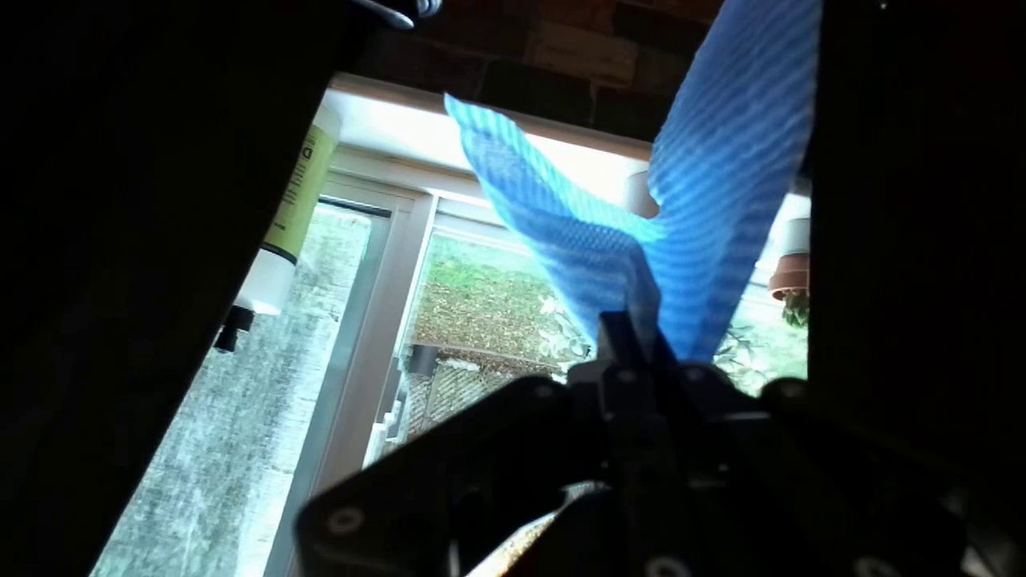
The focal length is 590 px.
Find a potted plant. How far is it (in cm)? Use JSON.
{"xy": [789, 281], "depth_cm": 50.4}
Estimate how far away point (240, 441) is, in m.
0.542
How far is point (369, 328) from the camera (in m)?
0.525
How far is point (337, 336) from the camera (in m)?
0.577
